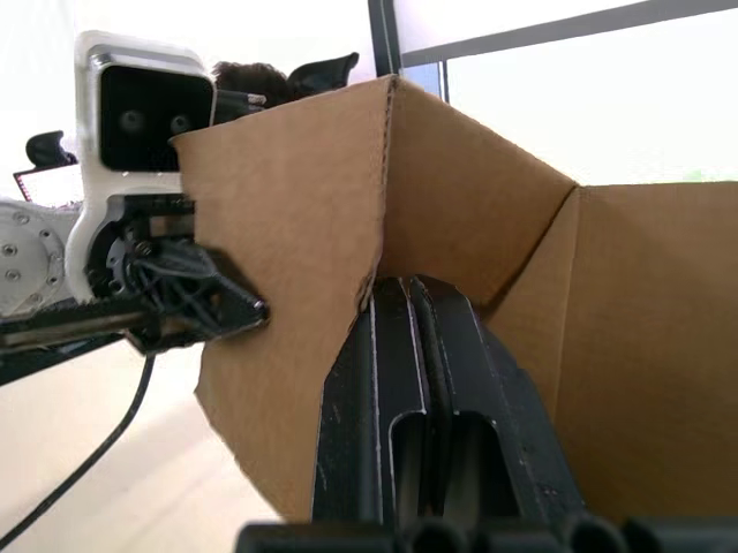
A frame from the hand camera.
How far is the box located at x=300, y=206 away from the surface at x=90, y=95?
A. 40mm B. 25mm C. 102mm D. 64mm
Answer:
C
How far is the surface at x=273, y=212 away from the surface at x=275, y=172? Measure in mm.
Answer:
10mm
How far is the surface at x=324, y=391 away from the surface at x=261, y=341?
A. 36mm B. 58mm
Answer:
B
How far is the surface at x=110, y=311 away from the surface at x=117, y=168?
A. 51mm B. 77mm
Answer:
A
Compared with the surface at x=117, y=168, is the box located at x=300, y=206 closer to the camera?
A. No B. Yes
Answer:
B
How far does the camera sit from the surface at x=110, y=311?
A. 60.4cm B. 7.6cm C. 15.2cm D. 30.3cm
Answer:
C
